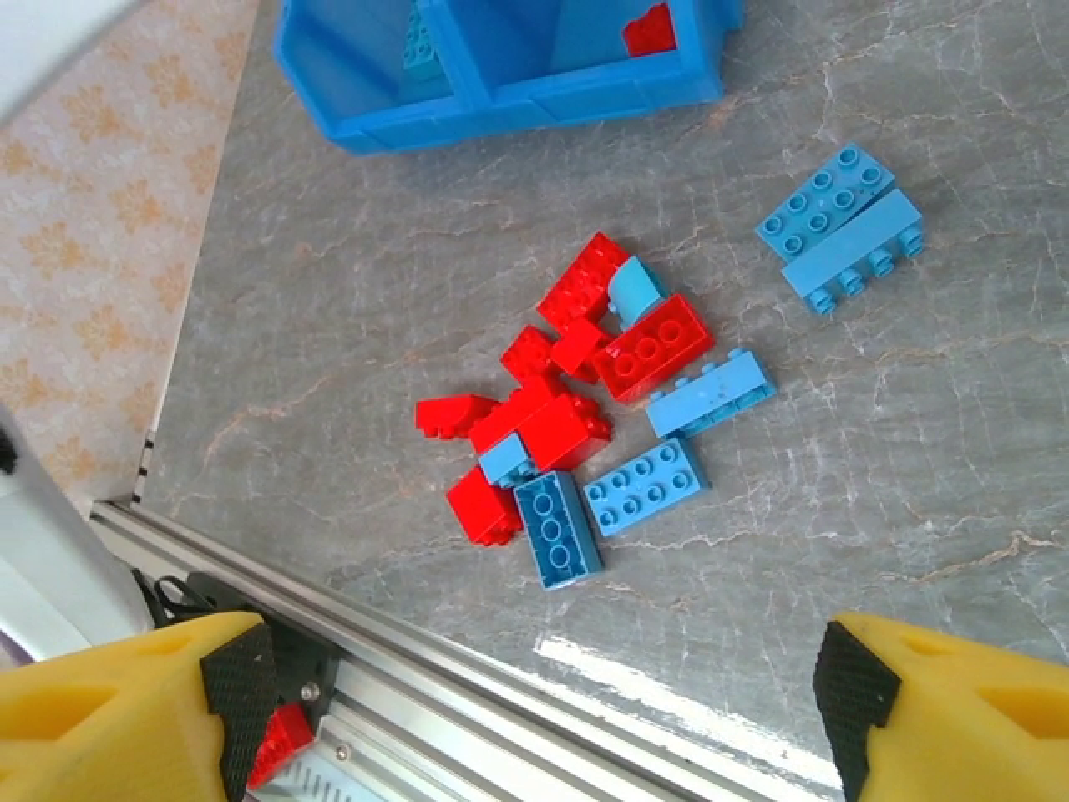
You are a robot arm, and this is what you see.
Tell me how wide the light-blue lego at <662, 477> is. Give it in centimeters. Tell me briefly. The real-world width of the light-blue lego at <662, 477> is close to 3.1cm.
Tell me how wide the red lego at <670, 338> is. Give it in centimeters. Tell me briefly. The real-world width of the red lego at <670, 338> is close to 3.5cm.
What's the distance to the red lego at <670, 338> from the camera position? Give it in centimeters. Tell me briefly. Looking through the camera, the red lego at <670, 338> is about 37.0cm away.
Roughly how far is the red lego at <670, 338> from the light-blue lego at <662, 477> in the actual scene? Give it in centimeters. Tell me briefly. Between the red lego at <670, 338> and the light-blue lego at <662, 477>, the distance is 7.8cm.
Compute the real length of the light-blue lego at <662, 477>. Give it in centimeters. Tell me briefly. End to end, the light-blue lego at <662, 477> spans about 6.6cm.
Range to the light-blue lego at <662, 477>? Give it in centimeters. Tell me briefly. Seen from the camera, the light-blue lego at <662, 477> lies at a depth of 35.7cm.
